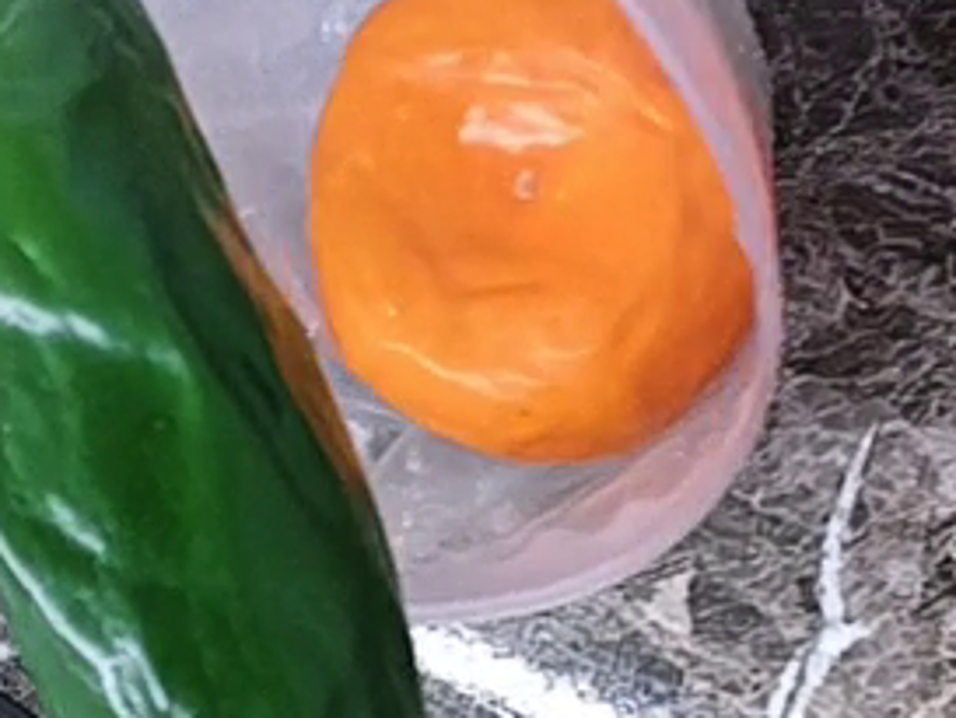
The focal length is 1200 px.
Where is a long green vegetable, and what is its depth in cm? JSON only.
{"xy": [103, 366], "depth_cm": 6.8}
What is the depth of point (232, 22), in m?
0.314
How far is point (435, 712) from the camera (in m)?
0.312
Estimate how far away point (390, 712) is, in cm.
7.5
